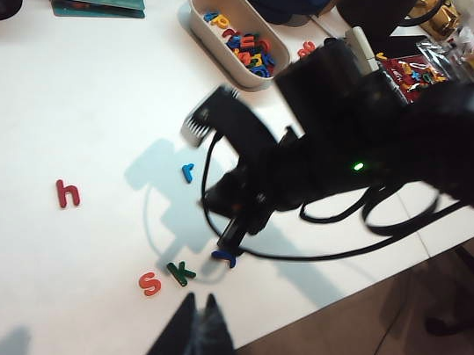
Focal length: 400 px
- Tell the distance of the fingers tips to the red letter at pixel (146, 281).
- Approximately 37.0 centimetres.
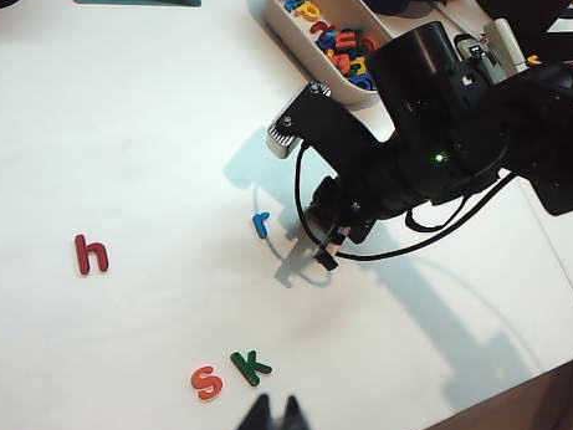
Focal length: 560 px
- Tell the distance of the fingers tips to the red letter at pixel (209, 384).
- Approximately 37.1 centimetres.
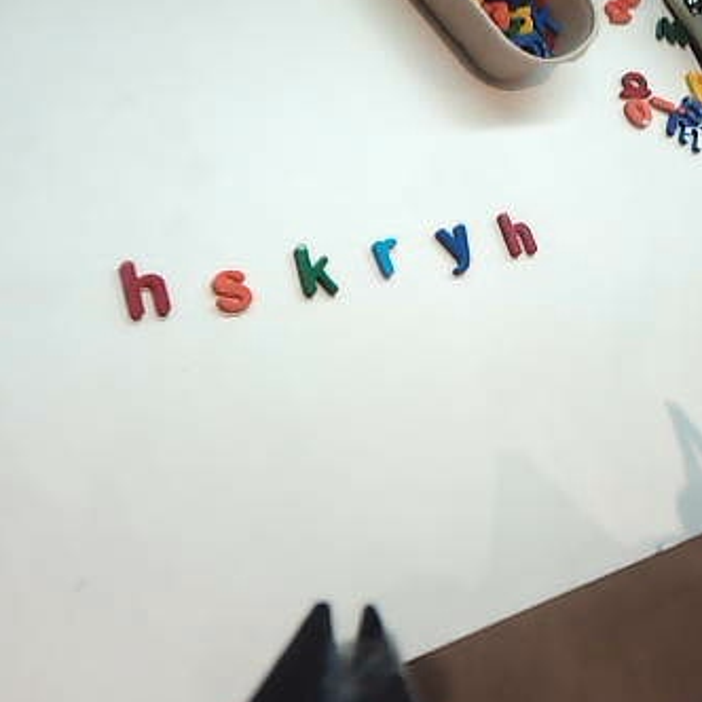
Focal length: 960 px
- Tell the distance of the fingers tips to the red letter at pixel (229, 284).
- Approximately 43.9 centimetres.
